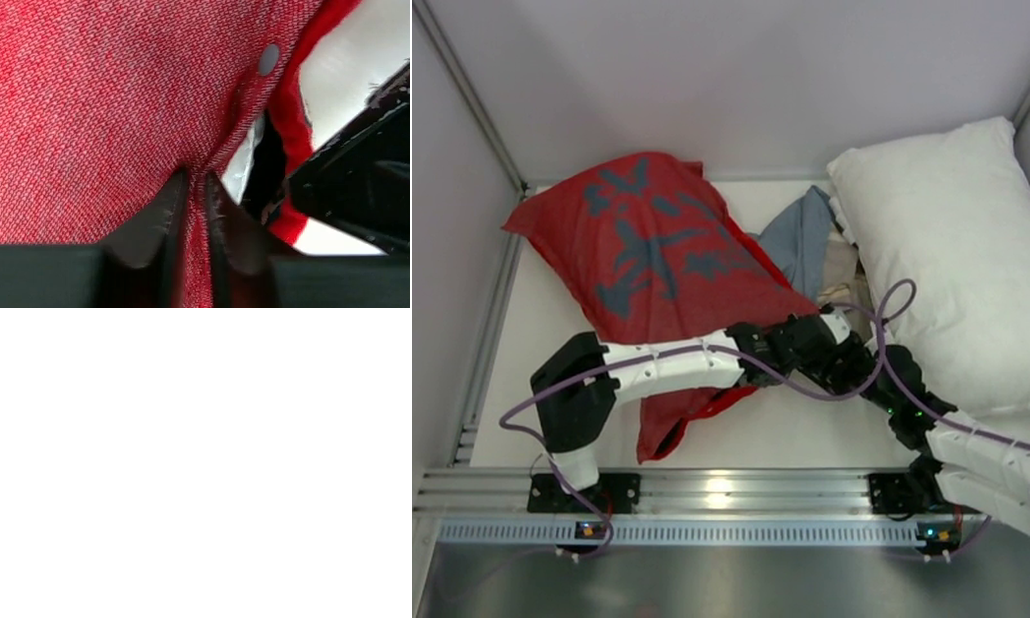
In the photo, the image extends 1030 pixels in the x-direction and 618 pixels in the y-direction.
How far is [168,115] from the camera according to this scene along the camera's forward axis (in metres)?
0.135

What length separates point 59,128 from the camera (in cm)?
12.8

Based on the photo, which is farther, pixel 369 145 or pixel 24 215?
pixel 24 215

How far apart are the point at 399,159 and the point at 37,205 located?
0.111 m

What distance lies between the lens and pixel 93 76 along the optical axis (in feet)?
0.419

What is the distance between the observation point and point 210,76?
0.136m

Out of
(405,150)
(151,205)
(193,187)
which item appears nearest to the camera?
(405,150)

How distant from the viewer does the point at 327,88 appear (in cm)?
20.8

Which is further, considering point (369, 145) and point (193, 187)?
point (193, 187)

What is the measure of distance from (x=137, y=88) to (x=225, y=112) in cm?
3.3

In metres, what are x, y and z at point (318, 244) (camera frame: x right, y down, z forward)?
(0.067, 0.053, 0.231)

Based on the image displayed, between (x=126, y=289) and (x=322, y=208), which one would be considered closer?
(x=126, y=289)

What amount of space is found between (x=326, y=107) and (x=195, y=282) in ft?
0.397

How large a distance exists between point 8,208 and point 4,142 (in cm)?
2.2

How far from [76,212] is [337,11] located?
0.387 ft

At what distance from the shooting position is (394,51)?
0.623ft

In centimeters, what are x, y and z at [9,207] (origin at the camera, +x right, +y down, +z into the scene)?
(-6.7, 1.8, 12.9)

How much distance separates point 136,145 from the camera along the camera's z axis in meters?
0.134

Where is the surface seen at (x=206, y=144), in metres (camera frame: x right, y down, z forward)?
(0.001, -0.004, 0.140)

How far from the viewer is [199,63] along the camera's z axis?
0.134 metres

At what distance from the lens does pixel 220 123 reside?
0.140 metres

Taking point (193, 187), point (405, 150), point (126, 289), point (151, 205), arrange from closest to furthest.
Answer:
1. point (126, 289)
2. point (405, 150)
3. point (151, 205)
4. point (193, 187)

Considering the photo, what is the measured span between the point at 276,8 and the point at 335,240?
14.5 cm
